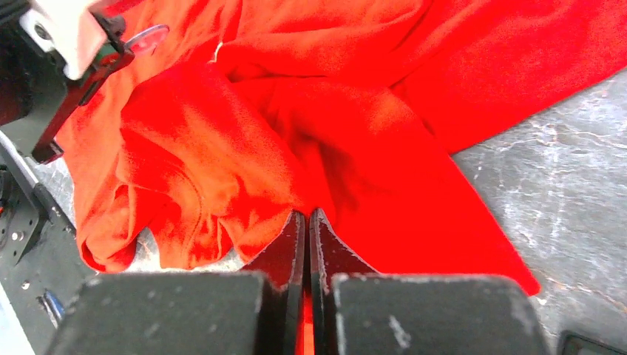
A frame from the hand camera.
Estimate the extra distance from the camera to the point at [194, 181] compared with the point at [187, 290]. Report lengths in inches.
About 7.2 inches
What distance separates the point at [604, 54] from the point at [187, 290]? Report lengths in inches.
About 8.1 inches
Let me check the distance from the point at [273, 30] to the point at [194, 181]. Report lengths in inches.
About 4.5 inches
